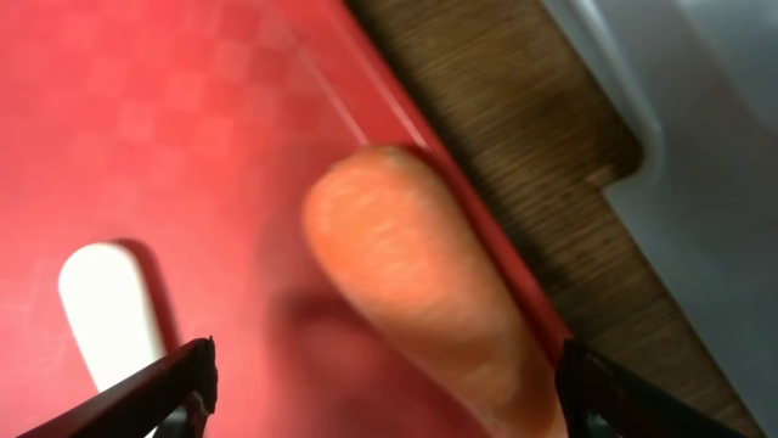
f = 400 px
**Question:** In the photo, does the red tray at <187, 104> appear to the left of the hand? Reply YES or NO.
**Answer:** YES

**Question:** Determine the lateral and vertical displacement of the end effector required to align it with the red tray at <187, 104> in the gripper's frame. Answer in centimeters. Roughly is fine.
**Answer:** left by 6 centimeters / up by 5 centimeters

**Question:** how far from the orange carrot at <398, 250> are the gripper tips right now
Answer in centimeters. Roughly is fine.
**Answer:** 3 centimeters

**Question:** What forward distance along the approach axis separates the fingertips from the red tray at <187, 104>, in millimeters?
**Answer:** 57 millimeters

